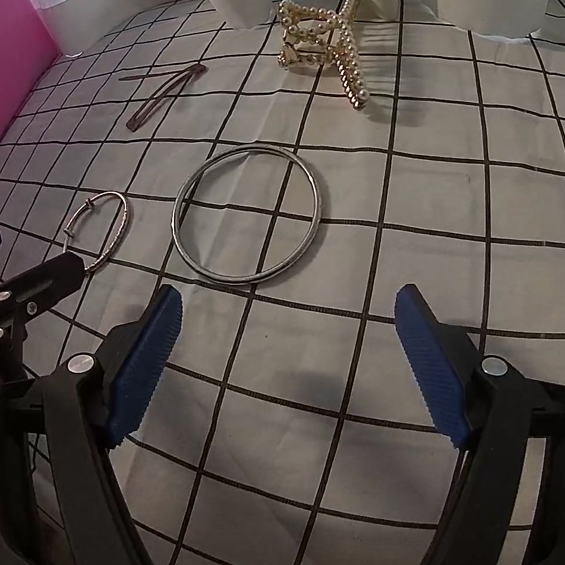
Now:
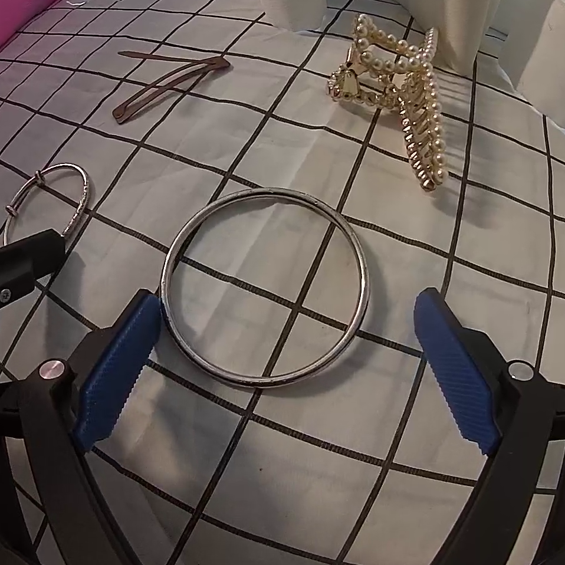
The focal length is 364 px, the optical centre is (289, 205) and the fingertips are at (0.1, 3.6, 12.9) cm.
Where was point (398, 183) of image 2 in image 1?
[341, 113]
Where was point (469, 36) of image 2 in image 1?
out of view
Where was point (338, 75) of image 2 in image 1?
[283, 50]
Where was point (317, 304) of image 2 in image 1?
[290, 207]
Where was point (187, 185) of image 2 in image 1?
[188, 156]
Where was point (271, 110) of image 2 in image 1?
[240, 90]
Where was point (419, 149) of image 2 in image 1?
[349, 83]
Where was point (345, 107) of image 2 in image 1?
[294, 72]
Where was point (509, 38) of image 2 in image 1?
out of view
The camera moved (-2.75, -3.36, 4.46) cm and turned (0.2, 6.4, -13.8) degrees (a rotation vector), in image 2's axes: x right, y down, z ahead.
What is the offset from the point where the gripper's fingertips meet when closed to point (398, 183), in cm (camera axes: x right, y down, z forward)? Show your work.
In image 1: (341, 113)
Lens distortion: small
Corrected for the turn = (341, 113) rotated by (-0.2, -6.4, 13.8) degrees = (320, 126)
Parallax in x = 320 - 398 = -78 px
Pixels from centre = 320 - 289 = 31 px
Depth = (focal length · move right - pixels from centre · move ahead) / parallax = (364 · (-2.75) - 31 · 4.46) / (-78) = (-1001 - 138.26) / (-78) = -1139.26 / (-78) = 14.6 cm
Right of the camera = (x - centre x) · depth / focal length = (398 - 289) · 14.6 / 364 = 4.4 cm
Down from the camera = (y - centre y) · depth / focal length = (183 - 205) · 14.6 / 364 = -0.9 cm
From the fingertips = (right, down, depth) - fingertips = (4.4, -0.9, 14.6) - (0.1, 3.6, 12.9) = (4.3, -4.5, 1.7) cm
Between the fingers? no
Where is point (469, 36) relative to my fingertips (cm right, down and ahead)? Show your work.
In image 1: out of view, so can't triangulate
Depth by eye ≈ 16.4 cm
Right of the camera ≈ 9.7 cm
Down from the camera ≈ -9.2 cm
From the fingertips = (right, down, depth) - fingertips = (9.7, -9.2, 16.4) - (0.1, 3.6, 12.9) = (9.6, -12.8, 3.5) cm
Between the fingers? no
